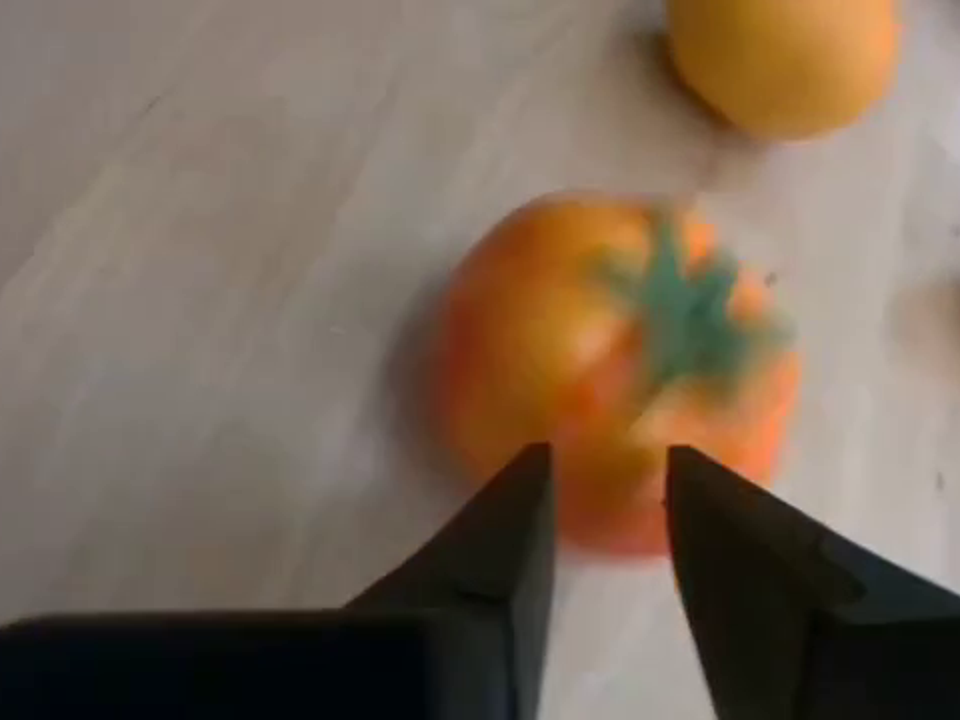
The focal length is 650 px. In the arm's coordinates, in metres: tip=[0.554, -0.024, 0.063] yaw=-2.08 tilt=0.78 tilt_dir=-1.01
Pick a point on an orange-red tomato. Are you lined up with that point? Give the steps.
Orange-red tomato: at (611, 381)
Where the gripper would land if lowered vertically: (591, 478)
Gap right in the picture ≈ 0.001 m
Gap up in the picture ≈ 0.017 m
Picture right, in the arm's axes = (cos(yaw), sin(yaw)) = (cos(-2.08), sin(-2.08)) = (-0.487, -0.873)
Picture up, in the arm's axes = (-sin(yaw), cos(yaw)) = (0.873, -0.487)
Move = gap right · picture right + gap up · picture up = 0.001 · (-0.487, -0.873) + 0.017 · (0.873, -0.487) = (0.014, -0.009) m
Goal = tip + move = (0.554, -0.024) + (0.014, -0.009) = (0.568, -0.033) m
Distance to move = √(0.014² + (-0.009)²) = 0.017 m
Lined up (within 0.02 m)? 0.017 < 0.02, so yes
